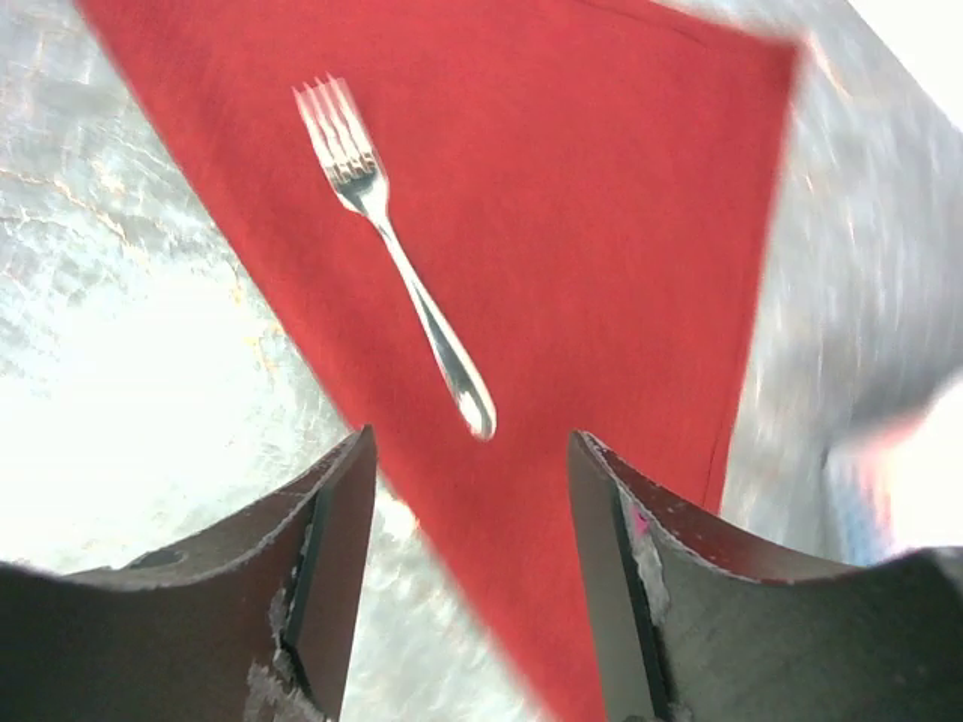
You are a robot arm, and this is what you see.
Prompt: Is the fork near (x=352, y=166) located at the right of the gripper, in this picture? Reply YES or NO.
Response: NO

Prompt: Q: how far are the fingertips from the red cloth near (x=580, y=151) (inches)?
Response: Looks like 9.3 inches.

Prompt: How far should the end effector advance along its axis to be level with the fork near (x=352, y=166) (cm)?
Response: Still 19.4 centimeters.

